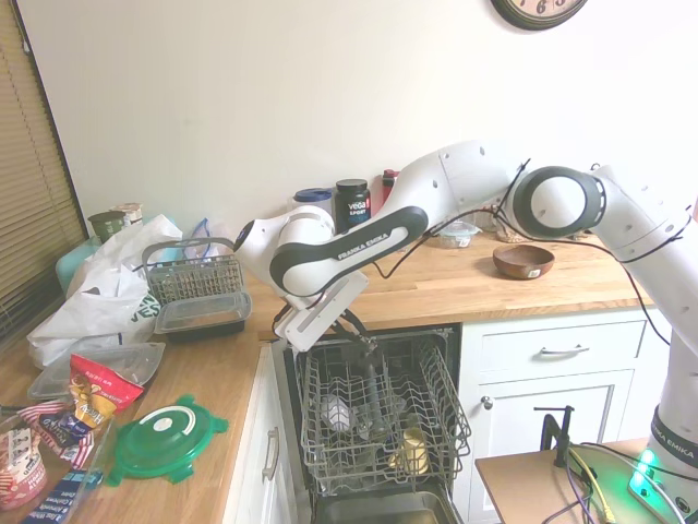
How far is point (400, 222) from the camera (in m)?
0.65
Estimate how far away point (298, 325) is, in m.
0.85
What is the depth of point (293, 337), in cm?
85.5
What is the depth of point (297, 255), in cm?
66.4
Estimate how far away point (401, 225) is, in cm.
64.7
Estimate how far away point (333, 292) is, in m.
0.86
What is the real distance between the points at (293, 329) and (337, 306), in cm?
9.7
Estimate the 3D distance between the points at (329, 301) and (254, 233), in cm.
21.2
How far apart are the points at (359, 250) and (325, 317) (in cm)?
25.2
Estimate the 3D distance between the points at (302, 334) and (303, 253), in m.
0.25
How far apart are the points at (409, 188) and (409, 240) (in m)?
0.08
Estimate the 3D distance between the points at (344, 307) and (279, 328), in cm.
13.4
